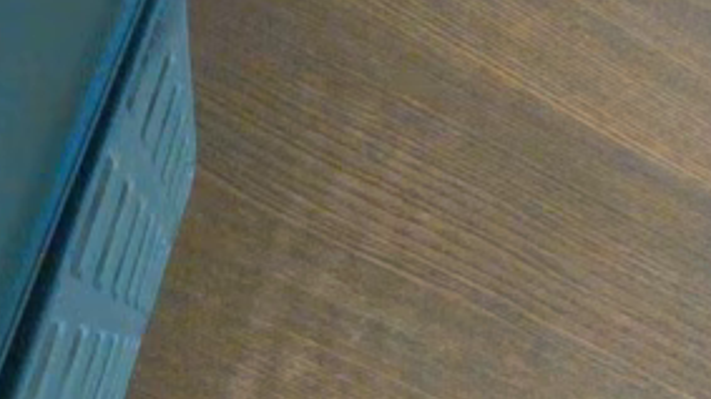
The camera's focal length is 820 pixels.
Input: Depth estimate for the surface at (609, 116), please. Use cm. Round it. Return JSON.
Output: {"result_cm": 40}
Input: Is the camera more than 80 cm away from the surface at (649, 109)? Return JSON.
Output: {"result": false}
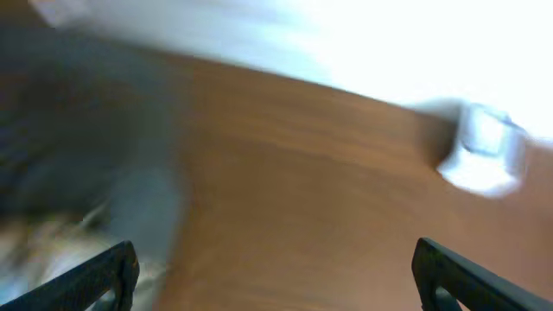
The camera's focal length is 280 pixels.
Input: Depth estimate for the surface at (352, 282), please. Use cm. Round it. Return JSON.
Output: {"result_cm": 43}
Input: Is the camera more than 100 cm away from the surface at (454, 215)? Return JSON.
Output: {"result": false}
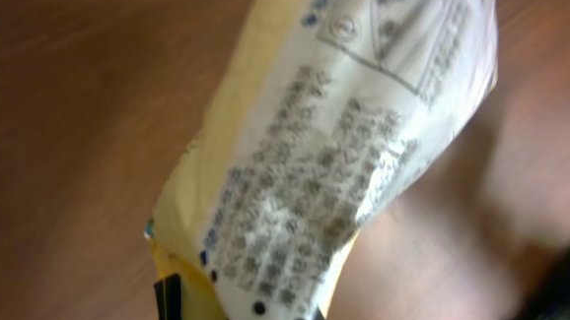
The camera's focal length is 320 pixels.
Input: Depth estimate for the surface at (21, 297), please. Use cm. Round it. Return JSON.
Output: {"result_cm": 20}
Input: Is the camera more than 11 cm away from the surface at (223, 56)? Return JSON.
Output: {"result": true}
